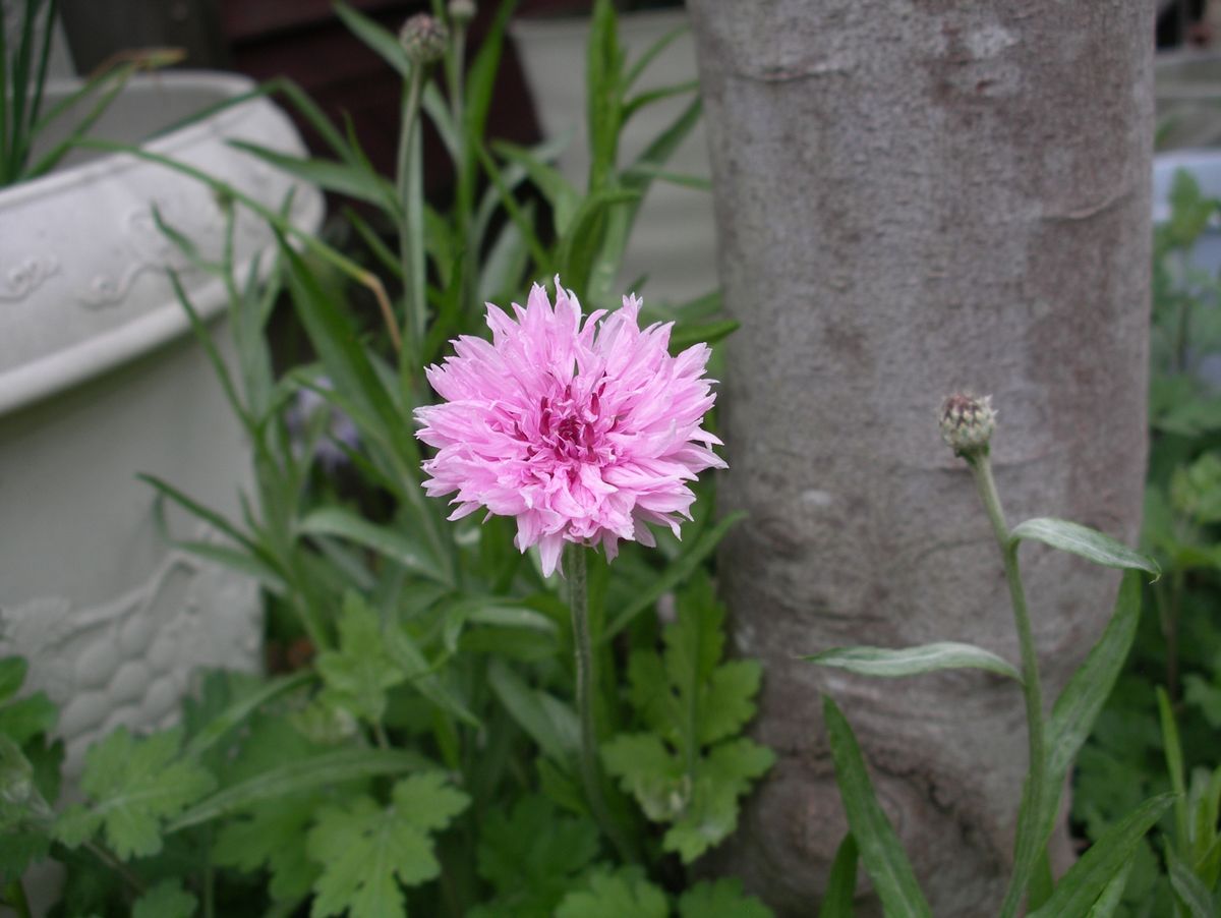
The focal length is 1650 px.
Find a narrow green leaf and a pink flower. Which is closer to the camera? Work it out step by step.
Narrow green leaf: pixel (1088, 693), depth ≈ 26.6 cm
Pink flower: pixel (569, 425), depth ≈ 23.4 cm
Comparison: 23.4 < 26.6
Answer: pink flower
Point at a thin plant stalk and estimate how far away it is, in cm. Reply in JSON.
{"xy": [586, 697], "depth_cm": 28.2}
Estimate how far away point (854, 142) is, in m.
0.28
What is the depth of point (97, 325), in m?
0.34
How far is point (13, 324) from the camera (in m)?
0.32
